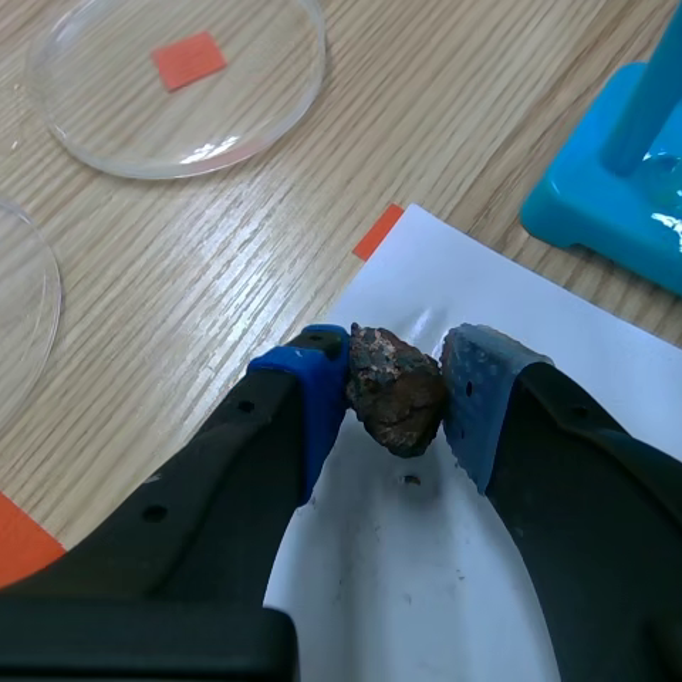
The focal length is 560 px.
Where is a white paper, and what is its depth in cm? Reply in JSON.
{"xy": [627, 397], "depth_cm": 12.6}
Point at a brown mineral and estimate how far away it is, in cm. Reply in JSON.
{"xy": [395, 402], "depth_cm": 12.6}
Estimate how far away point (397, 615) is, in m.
0.11
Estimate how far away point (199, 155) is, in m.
0.16
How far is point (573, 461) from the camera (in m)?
0.09
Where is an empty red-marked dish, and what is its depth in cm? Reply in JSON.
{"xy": [100, 120], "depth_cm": 16.8}
